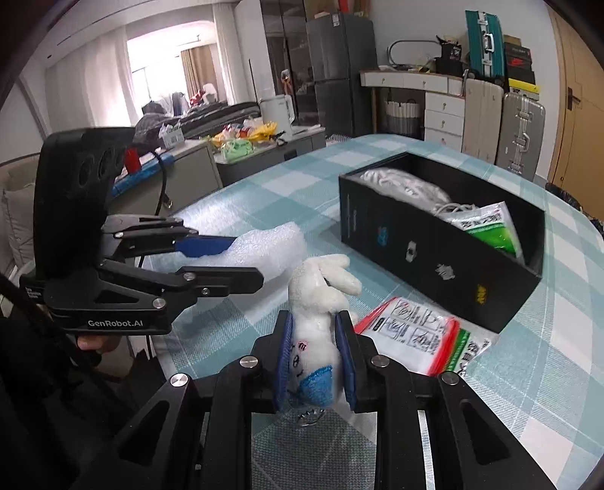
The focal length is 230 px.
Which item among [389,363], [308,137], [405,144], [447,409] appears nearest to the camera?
[447,409]

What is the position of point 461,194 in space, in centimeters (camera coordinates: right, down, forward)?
(16.8, -5.7, 20.0)

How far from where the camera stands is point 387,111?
1.735 meters

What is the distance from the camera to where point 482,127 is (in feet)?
3.789

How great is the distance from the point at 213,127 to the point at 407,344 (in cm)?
194.2

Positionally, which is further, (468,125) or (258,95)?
(258,95)

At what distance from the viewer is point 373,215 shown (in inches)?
7.04

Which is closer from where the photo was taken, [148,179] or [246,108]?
[148,179]

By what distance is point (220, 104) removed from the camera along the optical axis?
1.970 m

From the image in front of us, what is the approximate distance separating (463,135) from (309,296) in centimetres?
194.5

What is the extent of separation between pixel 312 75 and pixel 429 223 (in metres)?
2.809

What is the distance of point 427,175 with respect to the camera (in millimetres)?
227

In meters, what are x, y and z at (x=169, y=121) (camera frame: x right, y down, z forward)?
(-1.218, -1.153, 1.650)

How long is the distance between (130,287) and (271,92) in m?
3.416

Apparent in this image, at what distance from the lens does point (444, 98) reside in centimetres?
127.4

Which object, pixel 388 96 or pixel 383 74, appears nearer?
pixel 383 74

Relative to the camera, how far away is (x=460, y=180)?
19.6 cm

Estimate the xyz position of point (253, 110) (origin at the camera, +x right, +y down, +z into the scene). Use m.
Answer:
(-0.437, -1.187, 1.767)

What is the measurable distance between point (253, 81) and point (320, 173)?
345.6 centimetres

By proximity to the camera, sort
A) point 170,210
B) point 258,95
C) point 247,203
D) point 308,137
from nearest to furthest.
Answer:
point 247,203
point 170,210
point 308,137
point 258,95

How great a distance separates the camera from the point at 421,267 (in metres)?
0.159

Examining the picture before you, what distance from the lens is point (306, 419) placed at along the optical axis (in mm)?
110

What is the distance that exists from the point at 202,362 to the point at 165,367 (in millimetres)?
37
